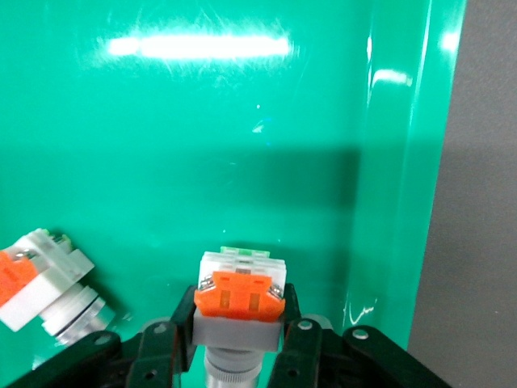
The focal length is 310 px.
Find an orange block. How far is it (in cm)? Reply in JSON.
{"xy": [237, 295], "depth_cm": 12.5}
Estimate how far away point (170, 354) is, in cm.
9.7
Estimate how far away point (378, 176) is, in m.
0.143
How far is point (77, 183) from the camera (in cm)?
16.7
